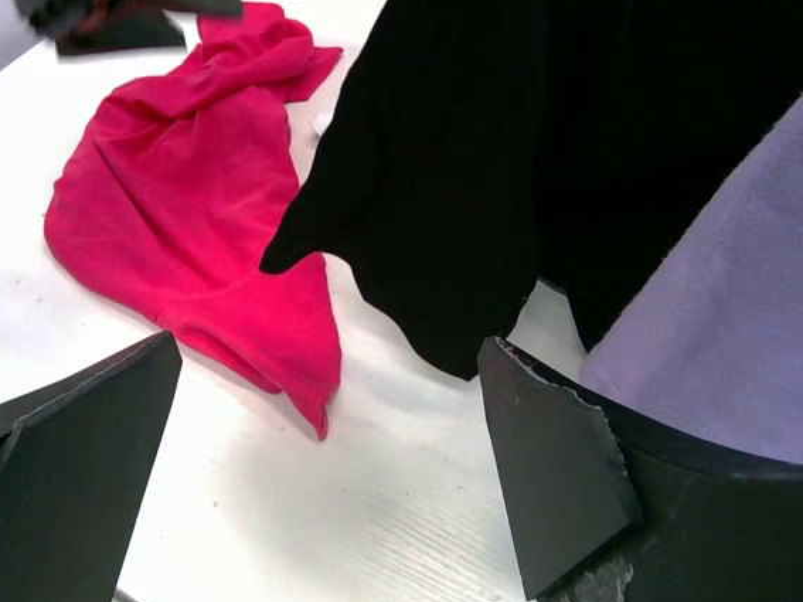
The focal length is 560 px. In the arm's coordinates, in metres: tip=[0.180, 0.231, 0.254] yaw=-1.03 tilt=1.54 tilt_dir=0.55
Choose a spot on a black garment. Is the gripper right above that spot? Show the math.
Black garment: at (524, 54)
Where the gripper would land: (383, 550)
Offset right in the image ≈ 0.069 m
Offset up in the image ≈ 0.108 m
Image right, in the arm's axes = (cos(yaw), sin(yaw)) = (cos(-1.03), sin(-1.03)) = (0.515, -0.857)
Image up, in the arm's axes = (-sin(yaw), cos(yaw)) = (0.857, 0.515)
Move = offset right * image right + offset up * image up = 0.069 * (0.515, -0.857) + 0.108 * (0.857, 0.515) = (0.128, -0.004) m
New position = tip + move = (0.180, 0.231) + (0.128, -0.004) = (0.308, 0.227) m
Distance to move = sqrt(0.128^2 + (-0.004)^2) = 0.128 m
Lined up (within 0.02 m)? 0.128 >= 0.02, so no
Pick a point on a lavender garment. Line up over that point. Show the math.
Lavender garment: at (704, 351)
Where the gripper would land: (383, 550)
Offset right in the image ≈ 0.107 m
Offset up in the image ≈ 0.006 m
Image right, in the arm's axes = (cos(yaw), sin(yaw)) = (cos(-1.03), sin(-1.03)) = (0.515, -0.857)
Image up, in the arm's axes = (-sin(yaw), cos(yaw)) = (0.857, 0.515)
Move = offset right * image right + offset up * image up = 0.107 * (0.515, -0.857) + 0.006 * (0.857, 0.515) = (0.060, -0.089) m
New position = tip + move = (0.180, 0.231) + (0.060, -0.089) = (0.240, 0.142) m
Distance to move = sqrt(0.060^2 + (-0.089)^2) = 0.107 m
Lined up before the move (within 0.02 m)? 0.107 >= 0.02, so no
